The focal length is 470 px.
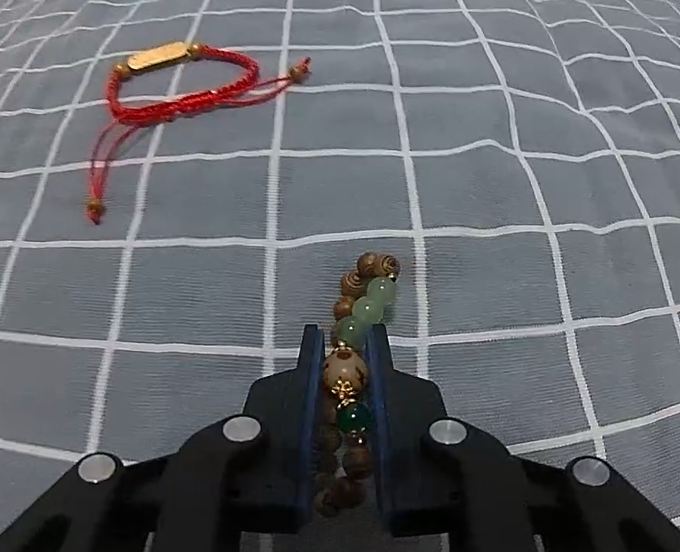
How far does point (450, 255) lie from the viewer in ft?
0.49

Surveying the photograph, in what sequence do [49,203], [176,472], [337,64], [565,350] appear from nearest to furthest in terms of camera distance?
[176,472] < [565,350] < [49,203] < [337,64]

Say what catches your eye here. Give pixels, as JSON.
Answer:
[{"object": "wooden bead bracelet", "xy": [363, 330]}]

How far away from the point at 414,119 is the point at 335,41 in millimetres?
67

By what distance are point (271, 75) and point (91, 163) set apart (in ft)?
0.28

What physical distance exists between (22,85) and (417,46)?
20.9 centimetres

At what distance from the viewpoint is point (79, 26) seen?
0.22 metres

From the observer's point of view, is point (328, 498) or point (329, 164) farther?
point (329, 164)

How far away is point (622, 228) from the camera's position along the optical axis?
0.512 feet

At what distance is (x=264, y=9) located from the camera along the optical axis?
0.729 ft

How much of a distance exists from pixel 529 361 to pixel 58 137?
20.5cm

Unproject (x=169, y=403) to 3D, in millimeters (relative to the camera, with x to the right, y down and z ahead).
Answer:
(-49, 37, 124)

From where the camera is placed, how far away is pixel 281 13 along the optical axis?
0.723 feet

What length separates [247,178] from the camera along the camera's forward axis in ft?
0.53

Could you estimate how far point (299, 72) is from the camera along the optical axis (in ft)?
0.61

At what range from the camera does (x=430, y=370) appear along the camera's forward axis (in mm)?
133

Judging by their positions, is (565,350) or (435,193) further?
(435,193)

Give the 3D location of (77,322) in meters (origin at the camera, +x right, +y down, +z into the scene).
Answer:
(-0.085, 0.017, 0.134)
